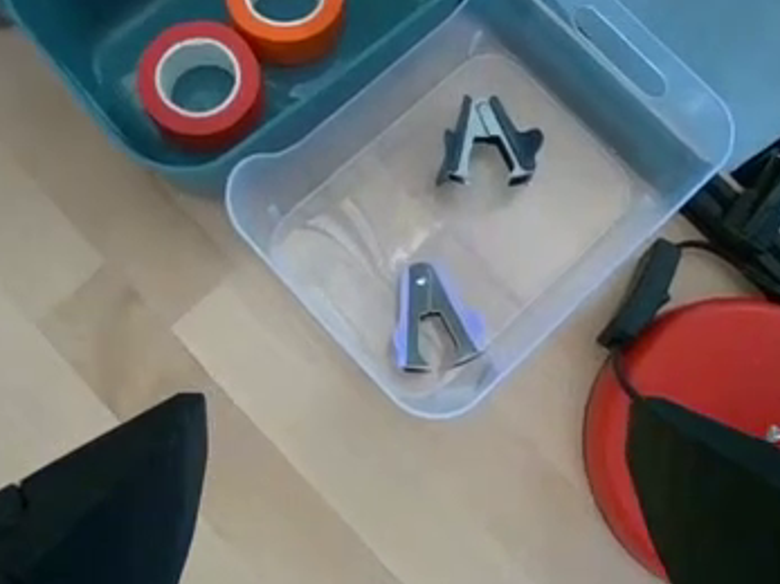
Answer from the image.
Input: Would the centre of the photo get closer to the red tape roll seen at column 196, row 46 if the red tape roll were nudged slightly leftward?
A) yes
B) no
Output: B) no
Input: If the red tape roll were slid straight up to the top edge of the photo, would it still be in the right half?
A) no
B) yes
Output: A) no
